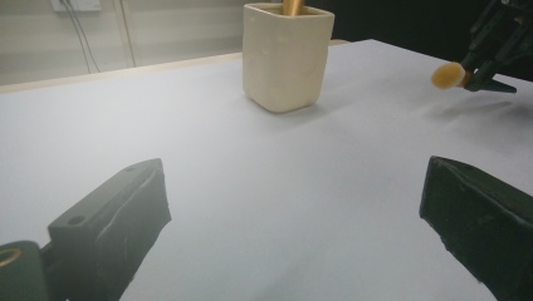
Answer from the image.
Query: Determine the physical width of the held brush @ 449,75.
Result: My estimate is 30 millimeters.
